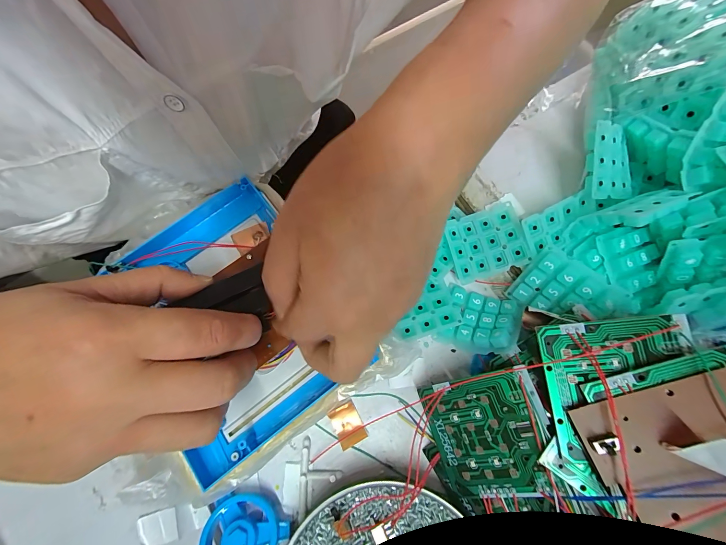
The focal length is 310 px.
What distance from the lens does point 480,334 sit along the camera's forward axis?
8.70 inches

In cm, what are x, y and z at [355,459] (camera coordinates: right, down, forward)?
(-0.6, 13.5, 22.1)

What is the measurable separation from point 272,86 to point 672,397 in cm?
29.2

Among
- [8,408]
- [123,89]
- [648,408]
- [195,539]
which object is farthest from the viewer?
[195,539]

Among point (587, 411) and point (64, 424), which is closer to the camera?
point (64, 424)

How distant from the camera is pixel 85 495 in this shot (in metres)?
0.219

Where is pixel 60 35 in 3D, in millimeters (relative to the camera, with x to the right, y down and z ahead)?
(-150, -117, 152)

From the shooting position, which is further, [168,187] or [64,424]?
[168,187]

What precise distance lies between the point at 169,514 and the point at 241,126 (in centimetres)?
26.8

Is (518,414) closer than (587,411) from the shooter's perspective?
No

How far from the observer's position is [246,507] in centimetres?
21.4

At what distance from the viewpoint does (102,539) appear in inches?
8.32

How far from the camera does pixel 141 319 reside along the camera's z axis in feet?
0.415

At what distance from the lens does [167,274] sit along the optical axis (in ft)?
0.538

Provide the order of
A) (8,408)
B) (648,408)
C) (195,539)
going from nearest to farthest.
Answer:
(8,408)
(648,408)
(195,539)

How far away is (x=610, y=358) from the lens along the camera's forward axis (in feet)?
0.551

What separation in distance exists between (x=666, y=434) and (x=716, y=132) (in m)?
0.170

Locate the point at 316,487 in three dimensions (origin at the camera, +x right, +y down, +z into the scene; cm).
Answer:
(-3.3, 15.3, 21.7)

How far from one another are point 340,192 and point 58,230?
20.3cm

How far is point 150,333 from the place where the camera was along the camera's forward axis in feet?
0.414

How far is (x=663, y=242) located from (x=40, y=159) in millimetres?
396

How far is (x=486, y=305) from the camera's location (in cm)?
23.6

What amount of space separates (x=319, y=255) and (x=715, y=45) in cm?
26.8
